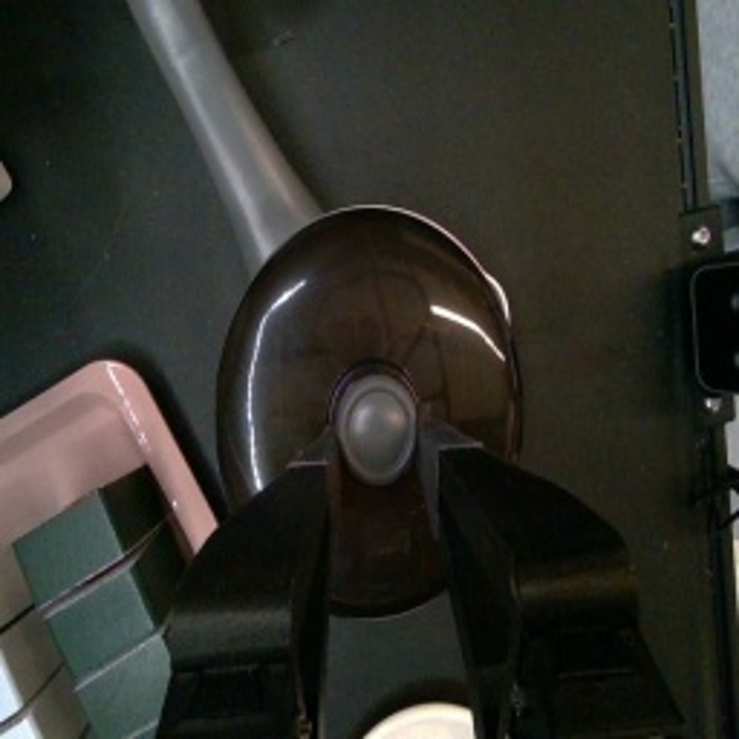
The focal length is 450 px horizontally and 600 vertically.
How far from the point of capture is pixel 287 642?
70 mm

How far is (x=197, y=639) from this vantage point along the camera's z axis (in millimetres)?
69

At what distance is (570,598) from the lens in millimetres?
71

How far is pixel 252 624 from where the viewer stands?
7.0 centimetres

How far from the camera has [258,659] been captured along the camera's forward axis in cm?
7.0
